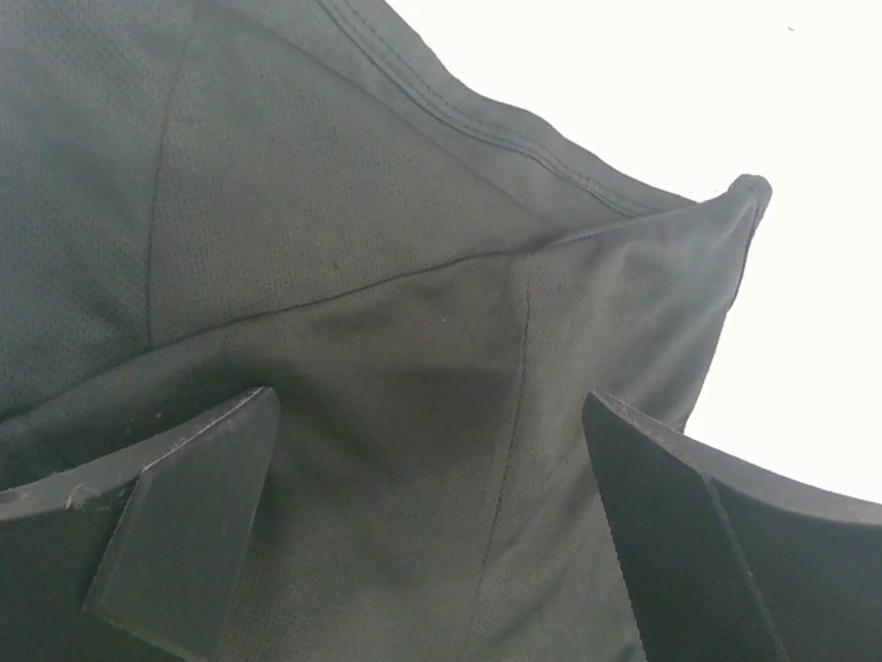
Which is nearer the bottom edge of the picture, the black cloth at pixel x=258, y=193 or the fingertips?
The fingertips.

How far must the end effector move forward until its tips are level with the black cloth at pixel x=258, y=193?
Approximately 0.038 m.

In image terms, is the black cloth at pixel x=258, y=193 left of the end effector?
Yes.

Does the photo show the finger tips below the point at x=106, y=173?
Yes.

